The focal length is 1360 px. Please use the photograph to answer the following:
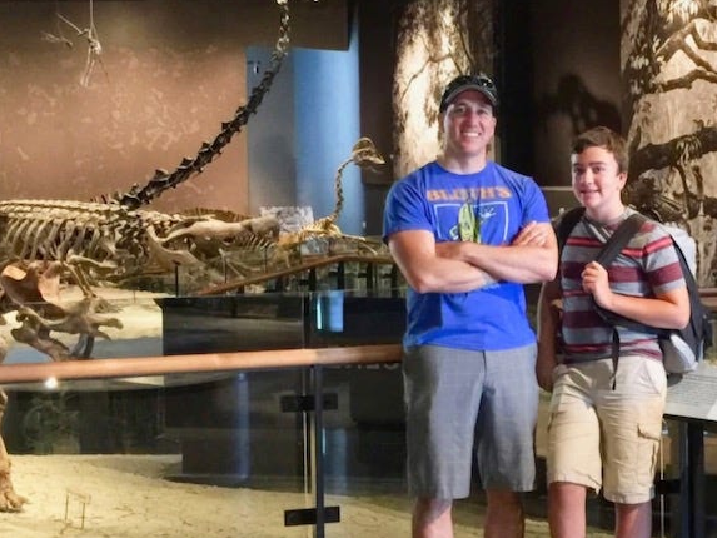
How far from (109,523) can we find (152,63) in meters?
8.83

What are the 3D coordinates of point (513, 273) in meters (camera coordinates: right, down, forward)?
(0.38, 0.01, 3.30)

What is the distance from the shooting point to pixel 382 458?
400 centimetres

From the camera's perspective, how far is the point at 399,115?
1311 centimetres

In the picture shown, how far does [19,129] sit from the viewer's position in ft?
39.6

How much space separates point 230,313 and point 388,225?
111cm

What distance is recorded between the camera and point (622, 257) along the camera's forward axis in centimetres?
341

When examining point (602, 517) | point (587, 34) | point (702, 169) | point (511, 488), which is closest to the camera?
point (511, 488)

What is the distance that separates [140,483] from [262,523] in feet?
1.18

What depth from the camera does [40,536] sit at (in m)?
3.91

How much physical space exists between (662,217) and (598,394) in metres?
6.58

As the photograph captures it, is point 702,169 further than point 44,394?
Yes

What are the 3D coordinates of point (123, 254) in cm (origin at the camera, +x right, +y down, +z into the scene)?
(-151, -9, 905)

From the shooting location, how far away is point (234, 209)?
40.7 ft

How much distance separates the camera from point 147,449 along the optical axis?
13.0 ft

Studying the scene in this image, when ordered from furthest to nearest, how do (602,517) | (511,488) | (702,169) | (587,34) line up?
(587,34) > (702,169) > (602,517) > (511,488)

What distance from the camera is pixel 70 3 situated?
1187cm

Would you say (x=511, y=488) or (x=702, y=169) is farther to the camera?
(x=702, y=169)

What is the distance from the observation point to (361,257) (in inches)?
341

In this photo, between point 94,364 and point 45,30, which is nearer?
point 94,364

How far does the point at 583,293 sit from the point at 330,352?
2.42 ft

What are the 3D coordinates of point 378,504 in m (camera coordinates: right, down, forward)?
(0.06, 0.69, 3.98)

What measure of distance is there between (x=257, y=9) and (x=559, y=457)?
973 centimetres
